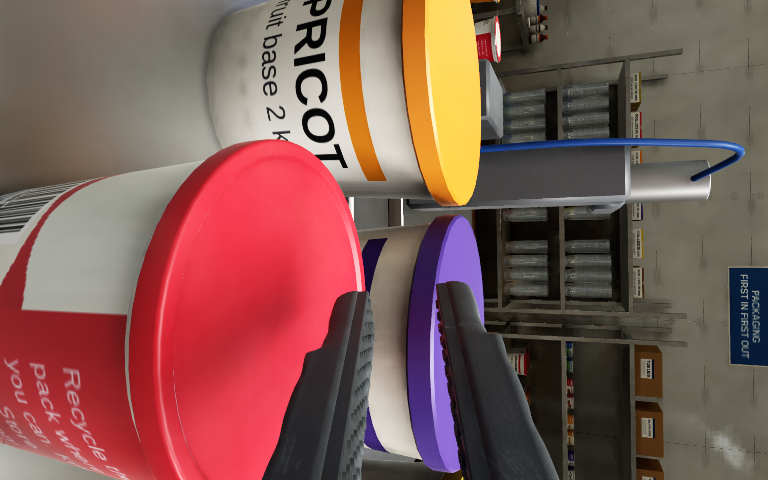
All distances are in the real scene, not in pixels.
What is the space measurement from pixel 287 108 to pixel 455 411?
0.23 m

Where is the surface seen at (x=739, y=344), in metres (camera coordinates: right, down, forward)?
(2.502, 0.736, 3.508)

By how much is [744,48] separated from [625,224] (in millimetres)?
1534

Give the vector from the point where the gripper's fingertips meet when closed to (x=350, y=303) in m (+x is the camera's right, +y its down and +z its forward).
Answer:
(-0.017, -0.004, -0.012)

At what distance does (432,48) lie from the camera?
10.32 inches

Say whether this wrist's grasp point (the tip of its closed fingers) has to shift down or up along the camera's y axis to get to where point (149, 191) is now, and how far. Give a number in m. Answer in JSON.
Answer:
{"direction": "up", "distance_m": 0.038}

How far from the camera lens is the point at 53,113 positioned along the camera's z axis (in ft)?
0.73

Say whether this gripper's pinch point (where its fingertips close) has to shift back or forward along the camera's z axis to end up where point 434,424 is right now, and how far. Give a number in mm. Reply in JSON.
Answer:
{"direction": "forward", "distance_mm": 94}

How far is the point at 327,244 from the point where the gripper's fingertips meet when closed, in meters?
0.05

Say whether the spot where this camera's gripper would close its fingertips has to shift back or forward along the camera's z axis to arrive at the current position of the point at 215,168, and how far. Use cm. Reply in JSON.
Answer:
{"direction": "back", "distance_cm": 2.8}

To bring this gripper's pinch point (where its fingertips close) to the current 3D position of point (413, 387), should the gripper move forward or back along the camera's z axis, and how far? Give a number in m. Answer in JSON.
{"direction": "forward", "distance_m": 0.092}

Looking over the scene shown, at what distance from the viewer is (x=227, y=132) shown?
1.060 feet

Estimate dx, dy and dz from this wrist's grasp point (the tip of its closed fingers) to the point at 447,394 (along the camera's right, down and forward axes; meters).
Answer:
(0.029, 0.064, 0.116)

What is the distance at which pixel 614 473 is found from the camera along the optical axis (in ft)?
12.46

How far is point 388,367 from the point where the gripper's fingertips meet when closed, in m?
0.11

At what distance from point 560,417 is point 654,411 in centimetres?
77.3

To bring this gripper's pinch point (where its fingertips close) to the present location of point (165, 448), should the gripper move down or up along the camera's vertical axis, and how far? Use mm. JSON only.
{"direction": "down", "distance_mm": 27}

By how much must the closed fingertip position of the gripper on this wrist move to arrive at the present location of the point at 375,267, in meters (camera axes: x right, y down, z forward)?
(-0.012, -0.007, 0.124)

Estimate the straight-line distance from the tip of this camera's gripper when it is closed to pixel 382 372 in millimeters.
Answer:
114

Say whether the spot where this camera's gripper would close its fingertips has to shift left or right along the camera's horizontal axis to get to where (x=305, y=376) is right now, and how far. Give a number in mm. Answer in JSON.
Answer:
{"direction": "left", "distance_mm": 25}
